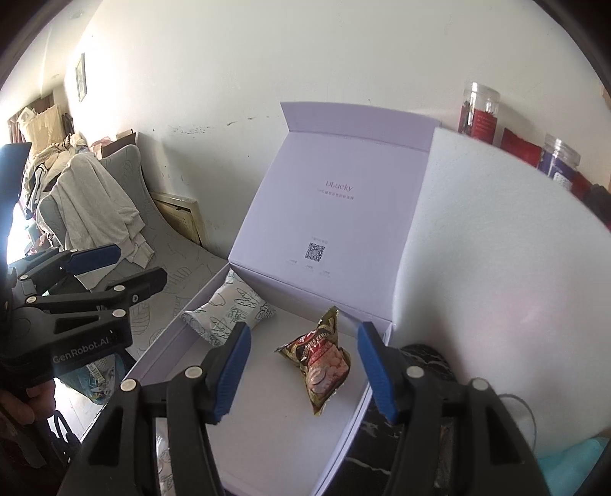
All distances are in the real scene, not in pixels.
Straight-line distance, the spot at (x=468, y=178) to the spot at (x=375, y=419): 25.1 cm.
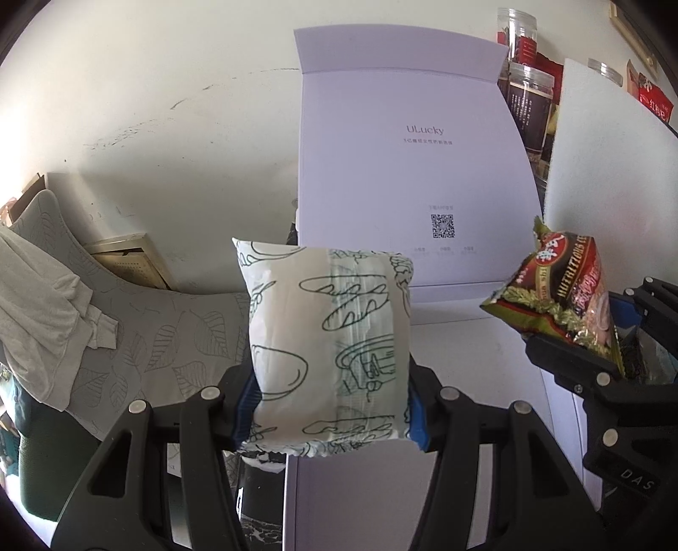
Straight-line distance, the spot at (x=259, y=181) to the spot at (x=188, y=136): 16.2 cm.
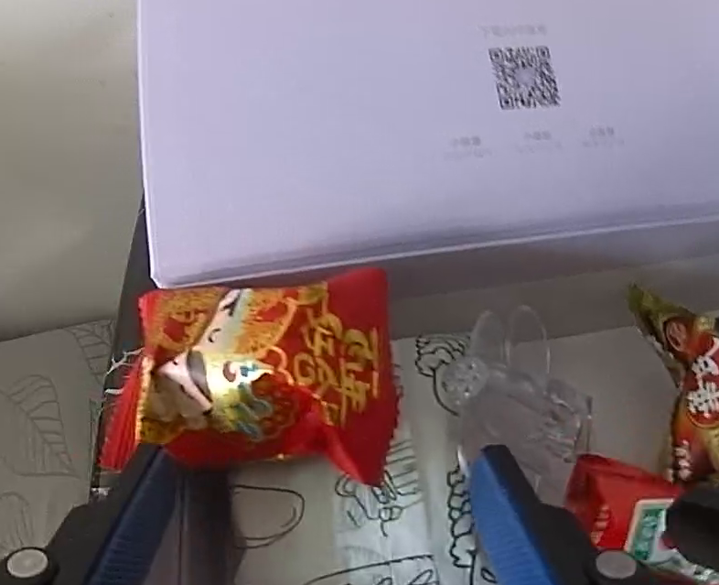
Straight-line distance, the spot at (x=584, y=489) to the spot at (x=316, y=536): 7.3 cm.
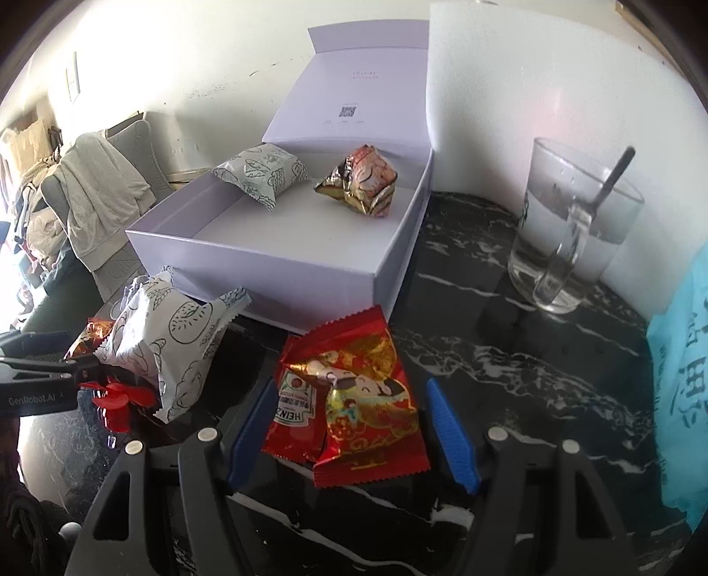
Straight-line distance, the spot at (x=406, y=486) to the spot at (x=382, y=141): 30.8 cm.
